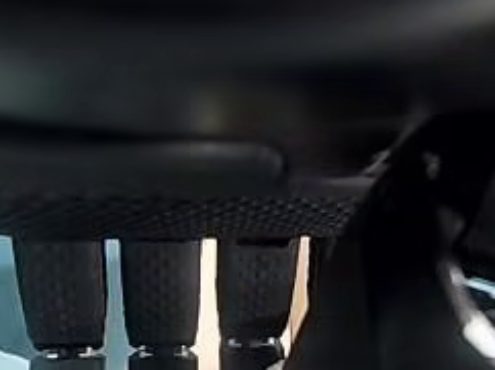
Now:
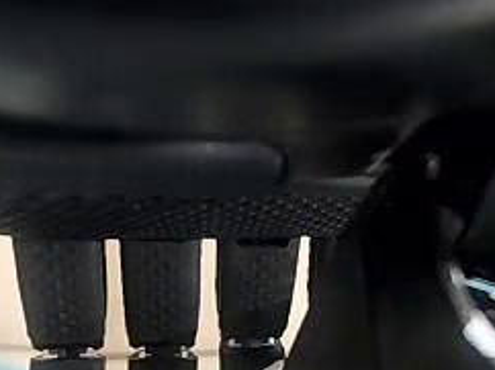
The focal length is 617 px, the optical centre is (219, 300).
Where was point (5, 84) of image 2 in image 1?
on the gripper
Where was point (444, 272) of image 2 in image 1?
on the gripper
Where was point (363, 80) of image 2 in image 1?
on the gripper
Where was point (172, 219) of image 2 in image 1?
on the gripper
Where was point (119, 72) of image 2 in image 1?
on the gripper
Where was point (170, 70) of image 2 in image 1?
on the gripper
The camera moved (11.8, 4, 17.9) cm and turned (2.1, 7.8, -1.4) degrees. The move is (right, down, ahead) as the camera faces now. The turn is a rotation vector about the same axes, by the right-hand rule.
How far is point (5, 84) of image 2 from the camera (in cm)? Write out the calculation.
Match in image 1: it moves with the camera, so can't triangulate
Depth by eye: about 5.9 cm
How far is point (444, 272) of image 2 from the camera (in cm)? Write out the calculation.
Match in image 1: it moves with the camera, so can't triangulate
Depth by eye: about 5.6 cm
